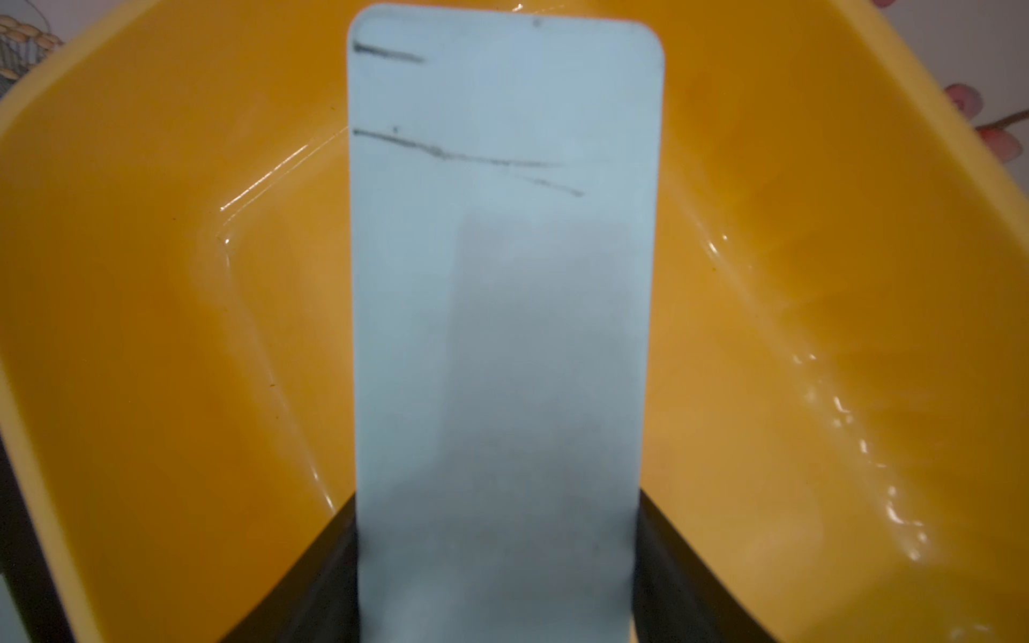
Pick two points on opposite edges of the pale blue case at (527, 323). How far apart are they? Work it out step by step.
Real span: about 6.2 cm
Opposite edges: (352, 323), (649, 323)
Span in pixels = 649 - 352 = 297 px
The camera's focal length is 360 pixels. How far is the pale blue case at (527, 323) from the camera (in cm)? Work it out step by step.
Depth = focal length * real span / span in pixels = 360 * 6.2 / 297 = 7.5 cm
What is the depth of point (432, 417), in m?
0.08
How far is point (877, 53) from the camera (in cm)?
8.8
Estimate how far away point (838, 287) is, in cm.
12.8
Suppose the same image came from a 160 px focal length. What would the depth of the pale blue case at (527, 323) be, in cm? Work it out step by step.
Depth = focal length * real span / span in pixels = 160 * 6.2 / 297 = 3.3 cm
